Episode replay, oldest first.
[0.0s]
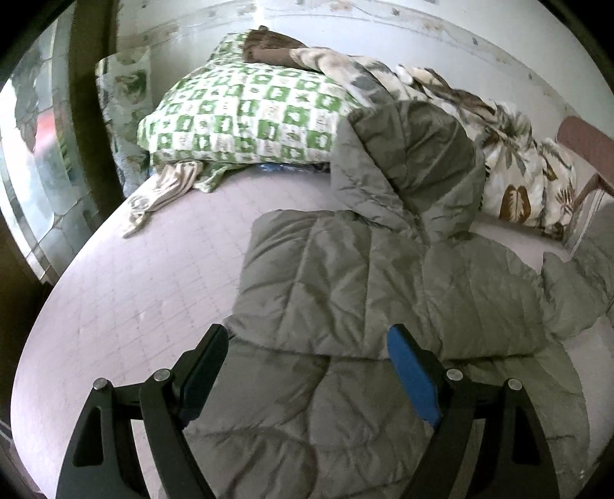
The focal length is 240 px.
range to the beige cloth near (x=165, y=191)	40.2 cm
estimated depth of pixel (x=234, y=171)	49.7 cm
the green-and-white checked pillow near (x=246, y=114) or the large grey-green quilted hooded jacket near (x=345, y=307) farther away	the green-and-white checked pillow
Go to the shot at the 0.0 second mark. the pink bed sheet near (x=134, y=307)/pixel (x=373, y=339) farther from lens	the pink bed sheet near (x=134, y=307)
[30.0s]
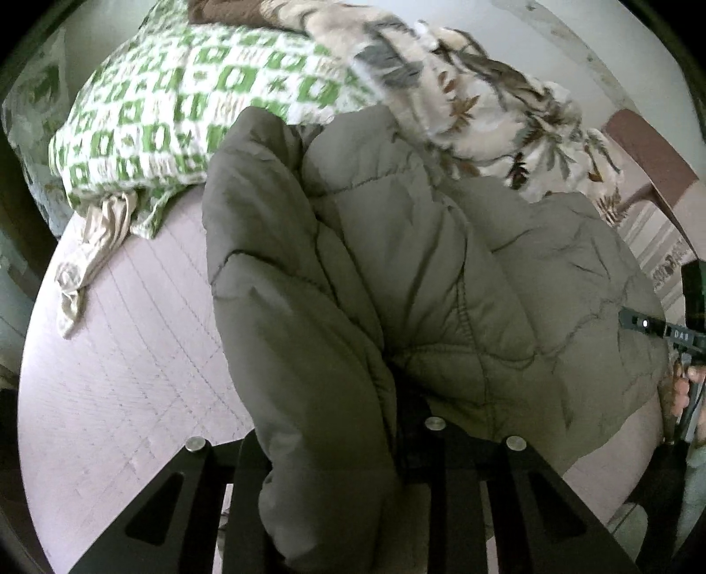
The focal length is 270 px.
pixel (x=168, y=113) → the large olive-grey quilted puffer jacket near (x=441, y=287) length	33.7 cm
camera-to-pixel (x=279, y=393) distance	6.4 cm
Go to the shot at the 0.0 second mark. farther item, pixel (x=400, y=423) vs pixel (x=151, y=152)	pixel (x=151, y=152)
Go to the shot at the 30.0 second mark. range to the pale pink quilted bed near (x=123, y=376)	21.2 cm
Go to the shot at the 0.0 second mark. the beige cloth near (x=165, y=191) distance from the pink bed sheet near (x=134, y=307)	26.6 cm
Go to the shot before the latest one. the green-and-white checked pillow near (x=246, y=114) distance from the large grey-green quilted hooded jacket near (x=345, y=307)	37.8 cm
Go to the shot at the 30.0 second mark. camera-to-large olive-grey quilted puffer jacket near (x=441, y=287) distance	11.3 cm
